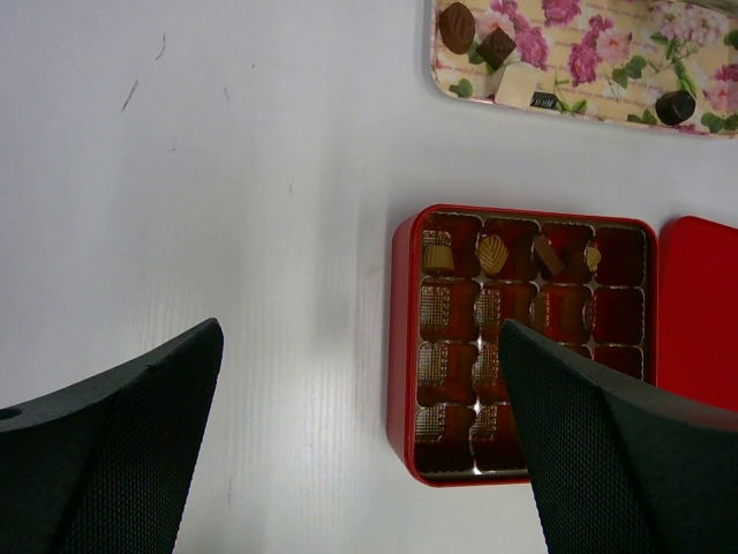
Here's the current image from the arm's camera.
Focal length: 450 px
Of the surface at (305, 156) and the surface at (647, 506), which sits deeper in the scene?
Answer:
The surface at (305, 156)
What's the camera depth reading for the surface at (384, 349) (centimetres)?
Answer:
33.8cm
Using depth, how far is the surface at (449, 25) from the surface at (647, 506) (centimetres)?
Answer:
35.7cm
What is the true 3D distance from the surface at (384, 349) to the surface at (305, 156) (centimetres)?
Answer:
15.3cm
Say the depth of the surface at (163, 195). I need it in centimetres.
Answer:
31.1cm
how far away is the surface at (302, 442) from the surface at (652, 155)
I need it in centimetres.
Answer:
37.4cm
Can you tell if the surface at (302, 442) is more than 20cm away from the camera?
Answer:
Yes
